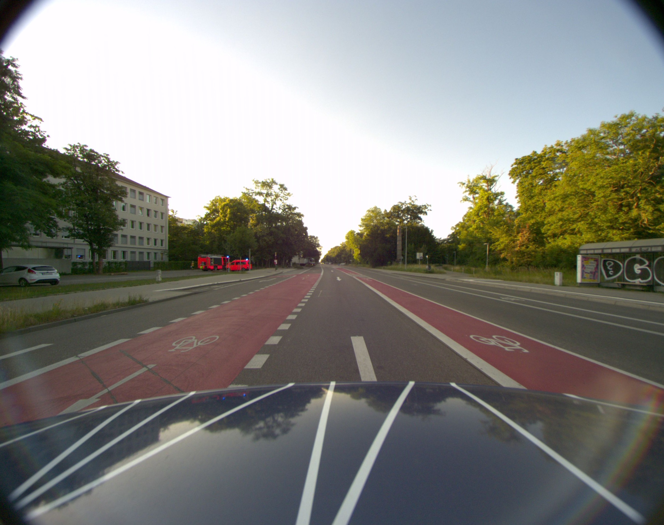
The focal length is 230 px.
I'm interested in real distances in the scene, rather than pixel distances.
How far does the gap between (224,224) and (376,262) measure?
41292 millimetres

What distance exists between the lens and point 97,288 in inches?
601

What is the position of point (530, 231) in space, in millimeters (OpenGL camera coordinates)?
(24799, 4250, -29298)

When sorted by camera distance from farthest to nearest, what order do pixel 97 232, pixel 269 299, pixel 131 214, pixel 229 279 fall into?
1. pixel 131 214
2. pixel 97 232
3. pixel 229 279
4. pixel 269 299

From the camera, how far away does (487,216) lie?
1803 inches

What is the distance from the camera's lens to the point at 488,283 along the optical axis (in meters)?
19.0

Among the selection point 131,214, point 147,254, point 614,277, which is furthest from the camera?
point 147,254

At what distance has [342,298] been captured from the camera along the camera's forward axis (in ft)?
35.1

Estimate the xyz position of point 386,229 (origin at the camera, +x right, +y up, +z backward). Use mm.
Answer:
(15493, 10361, -67525)

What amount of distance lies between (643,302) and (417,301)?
381 inches

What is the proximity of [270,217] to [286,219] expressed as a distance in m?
4.65

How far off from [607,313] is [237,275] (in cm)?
2753

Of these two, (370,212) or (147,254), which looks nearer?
(147,254)

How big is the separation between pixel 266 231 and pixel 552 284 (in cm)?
4633

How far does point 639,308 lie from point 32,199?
31.4 metres

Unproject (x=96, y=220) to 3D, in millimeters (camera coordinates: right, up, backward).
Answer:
(-30144, 5664, -29703)

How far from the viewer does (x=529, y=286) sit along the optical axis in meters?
16.8

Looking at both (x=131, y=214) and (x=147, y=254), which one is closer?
(x=131, y=214)

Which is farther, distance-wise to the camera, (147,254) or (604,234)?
(147,254)

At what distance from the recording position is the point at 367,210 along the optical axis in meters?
77.4

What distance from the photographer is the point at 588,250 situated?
49.9ft

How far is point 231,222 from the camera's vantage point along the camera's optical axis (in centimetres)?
5683

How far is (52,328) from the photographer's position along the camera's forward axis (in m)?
6.27
